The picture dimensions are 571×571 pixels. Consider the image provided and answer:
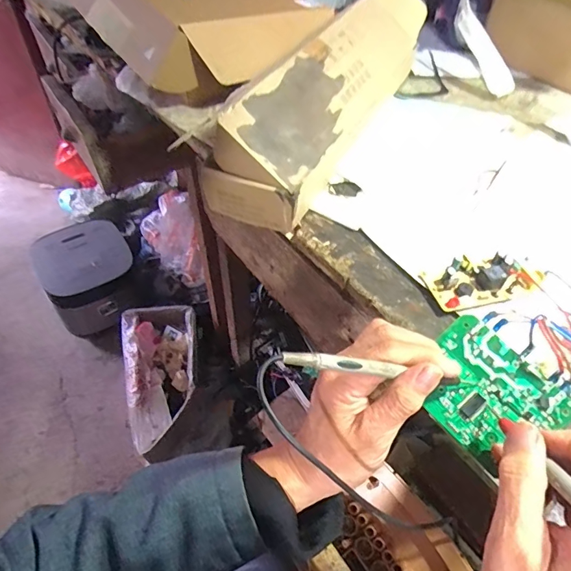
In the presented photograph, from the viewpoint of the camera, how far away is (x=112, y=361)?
1287 mm

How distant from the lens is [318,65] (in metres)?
0.490

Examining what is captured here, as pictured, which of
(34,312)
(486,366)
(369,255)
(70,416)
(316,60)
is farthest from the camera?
(34,312)

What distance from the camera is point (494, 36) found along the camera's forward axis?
27.09 inches

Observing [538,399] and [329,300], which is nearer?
[538,399]

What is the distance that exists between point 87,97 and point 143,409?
0.677 metres

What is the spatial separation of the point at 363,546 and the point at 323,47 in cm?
51.5

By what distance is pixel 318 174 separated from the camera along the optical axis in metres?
0.460

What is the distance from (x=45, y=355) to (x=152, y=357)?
15.47 inches

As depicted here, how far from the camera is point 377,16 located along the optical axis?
585mm

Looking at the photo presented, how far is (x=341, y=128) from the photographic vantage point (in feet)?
1.591

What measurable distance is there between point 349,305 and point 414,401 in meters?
0.207

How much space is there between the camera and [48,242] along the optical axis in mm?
1282

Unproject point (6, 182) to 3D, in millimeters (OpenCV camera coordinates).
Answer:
(-1195, -444, 1875)

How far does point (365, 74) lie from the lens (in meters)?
0.539

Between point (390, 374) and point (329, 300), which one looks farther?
point (329, 300)

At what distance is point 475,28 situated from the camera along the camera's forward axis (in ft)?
2.015

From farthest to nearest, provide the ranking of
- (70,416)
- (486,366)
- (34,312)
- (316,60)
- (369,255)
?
1. (34,312)
2. (70,416)
3. (316,60)
4. (369,255)
5. (486,366)

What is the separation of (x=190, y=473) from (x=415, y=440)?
24.8 cm

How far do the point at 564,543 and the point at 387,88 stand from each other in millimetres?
556

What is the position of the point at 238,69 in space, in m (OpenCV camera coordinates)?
(-0.065, -0.299, 0.605)

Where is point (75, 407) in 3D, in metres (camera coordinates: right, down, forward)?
(-0.573, 0.332, 1.193)

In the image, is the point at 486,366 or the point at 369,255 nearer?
the point at 486,366
